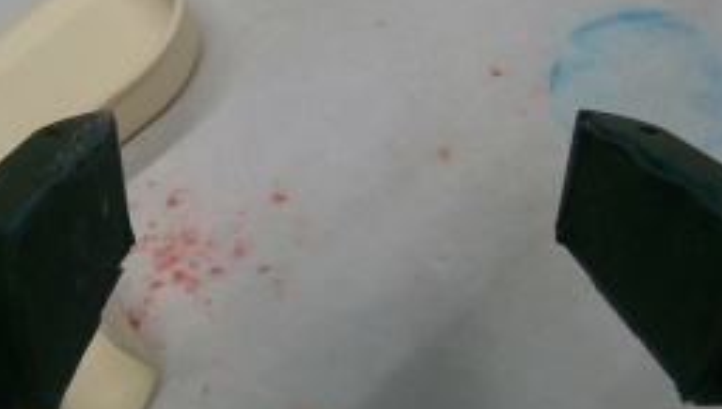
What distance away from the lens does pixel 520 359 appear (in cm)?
13.6

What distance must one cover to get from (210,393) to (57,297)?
75mm

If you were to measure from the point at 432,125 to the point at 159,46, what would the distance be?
84mm

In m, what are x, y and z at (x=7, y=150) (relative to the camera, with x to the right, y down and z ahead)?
(-0.121, -0.018, 0.200)

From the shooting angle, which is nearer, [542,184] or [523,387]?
[523,387]

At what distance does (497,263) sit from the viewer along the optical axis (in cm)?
14.7

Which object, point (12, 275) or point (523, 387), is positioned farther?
point (523, 387)

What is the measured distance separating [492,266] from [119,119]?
4.56 inches

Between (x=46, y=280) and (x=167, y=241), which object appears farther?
(x=167, y=241)

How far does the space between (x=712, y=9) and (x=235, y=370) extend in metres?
0.155

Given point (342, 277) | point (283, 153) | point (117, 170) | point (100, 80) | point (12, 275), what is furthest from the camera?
point (100, 80)

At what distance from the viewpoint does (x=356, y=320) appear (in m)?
0.147

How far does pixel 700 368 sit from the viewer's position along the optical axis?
0.269 feet

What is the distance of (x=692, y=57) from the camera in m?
0.162

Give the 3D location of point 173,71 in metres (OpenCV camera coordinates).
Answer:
(-0.059, -0.041, 0.186)

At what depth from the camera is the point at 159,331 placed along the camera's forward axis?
0.156 meters

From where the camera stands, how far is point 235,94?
191mm

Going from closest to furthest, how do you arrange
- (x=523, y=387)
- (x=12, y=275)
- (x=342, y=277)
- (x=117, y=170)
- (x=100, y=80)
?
1. (x=12, y=275)
2. (x=117, y=170)
3. (x=523, y=387)
4. (x=342, y=277)
5. (x=100, y=80)

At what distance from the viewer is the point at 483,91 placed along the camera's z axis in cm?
17.1

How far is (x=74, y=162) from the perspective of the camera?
3.37 inches

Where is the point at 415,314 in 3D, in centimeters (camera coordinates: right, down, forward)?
(1.2, 2.6, 14.5)

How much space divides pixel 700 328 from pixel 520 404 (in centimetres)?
5.7
